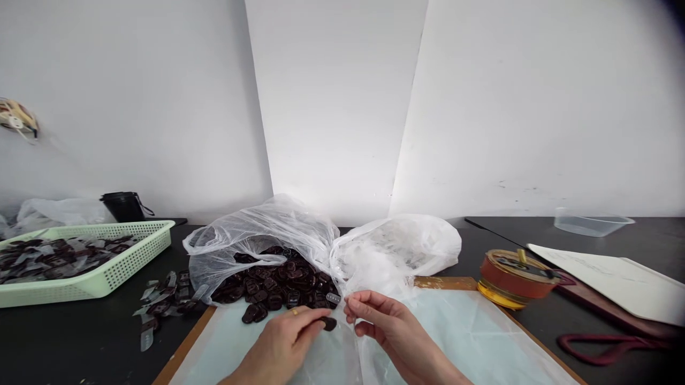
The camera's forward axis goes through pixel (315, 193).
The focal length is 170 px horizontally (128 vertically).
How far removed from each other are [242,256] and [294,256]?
0.458ft

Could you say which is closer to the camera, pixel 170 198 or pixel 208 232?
pixel 208 232

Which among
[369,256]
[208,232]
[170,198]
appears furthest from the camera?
[170,198]

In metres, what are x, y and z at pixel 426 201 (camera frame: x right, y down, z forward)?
(0.466, 0.042, 0.708)

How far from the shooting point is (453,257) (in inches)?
14.97

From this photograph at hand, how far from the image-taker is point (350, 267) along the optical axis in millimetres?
378

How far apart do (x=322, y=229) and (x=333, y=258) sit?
10.2cm

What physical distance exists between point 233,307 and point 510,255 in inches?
22.58

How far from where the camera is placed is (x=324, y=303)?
0.323 m

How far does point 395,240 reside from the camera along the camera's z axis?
0.483 metres

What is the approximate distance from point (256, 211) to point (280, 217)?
0.104 m

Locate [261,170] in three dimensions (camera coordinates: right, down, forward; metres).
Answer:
(-0.195, -0.112, 0.622)

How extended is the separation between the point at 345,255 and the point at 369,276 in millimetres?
71

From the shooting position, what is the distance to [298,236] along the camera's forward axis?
424mm

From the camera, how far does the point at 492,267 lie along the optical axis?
1.052ft

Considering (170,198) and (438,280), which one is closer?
(438,280)

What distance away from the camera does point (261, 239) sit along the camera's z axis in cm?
49.6

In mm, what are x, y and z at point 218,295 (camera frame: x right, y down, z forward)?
(-197, 278, 345)

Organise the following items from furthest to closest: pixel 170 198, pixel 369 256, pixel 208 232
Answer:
pixel 170 198, pixel 208 232, pixel 369 256

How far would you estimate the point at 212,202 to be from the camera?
0.733m

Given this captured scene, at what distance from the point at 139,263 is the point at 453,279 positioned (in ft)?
2.566

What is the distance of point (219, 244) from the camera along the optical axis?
420 millimetres
